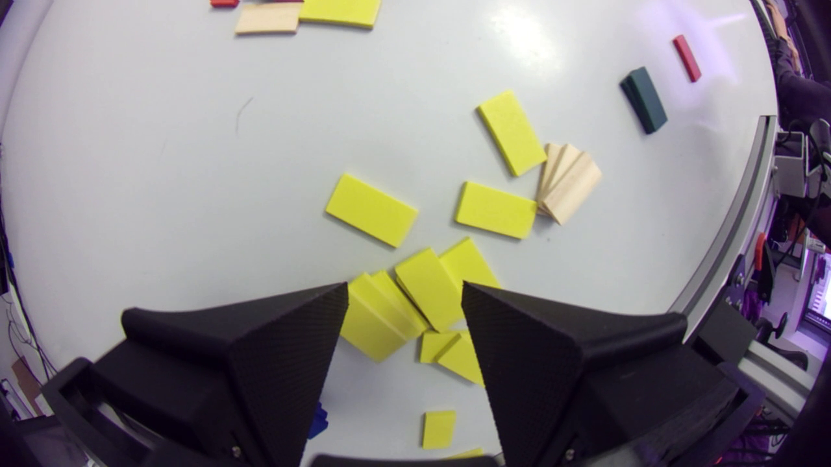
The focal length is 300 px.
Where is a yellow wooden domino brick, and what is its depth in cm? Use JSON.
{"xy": [361, 205], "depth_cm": 14.3}
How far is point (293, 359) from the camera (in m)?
0.07
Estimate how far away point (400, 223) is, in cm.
14.5
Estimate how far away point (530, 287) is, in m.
0.16
